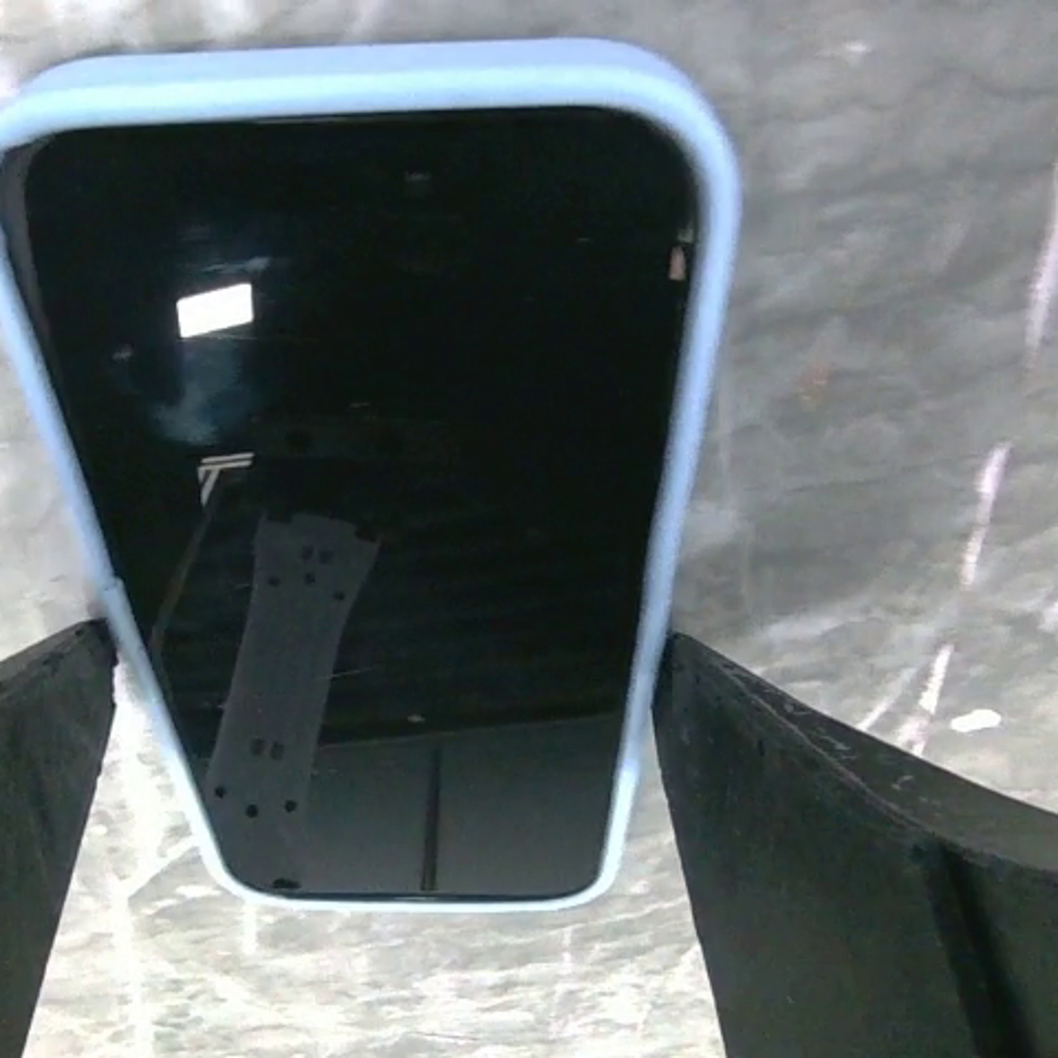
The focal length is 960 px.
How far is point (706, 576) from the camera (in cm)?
13.9
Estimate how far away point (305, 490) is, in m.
0.124
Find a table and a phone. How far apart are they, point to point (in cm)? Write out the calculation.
Table: pixel (1012, 331), depth: about 11.1 cm
Phone: pixel (360, 474), depth: about 12.2 cm
Gap in the image plane: about 7.9 cm
Depth gap = 12.2 - 11.1 = 1.1 cm
Total distance = sqrt(gap in the image plane^2 + depth gap^2) = sqrt(7.9^2 + 1.1^2) = 8.0 cm
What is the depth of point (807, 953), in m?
0.089
